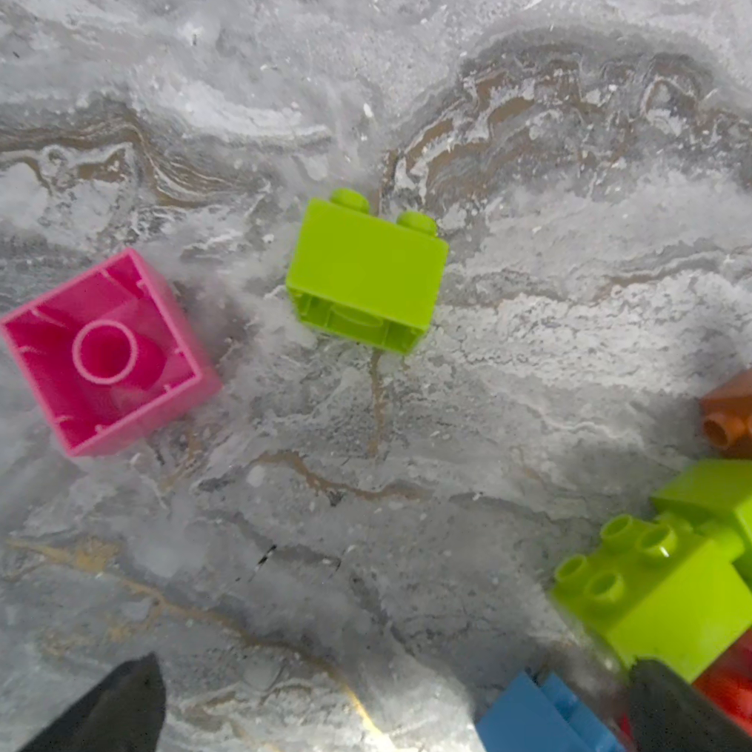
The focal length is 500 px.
- estimated width of the lime brick near (367, 265): 0.03 m
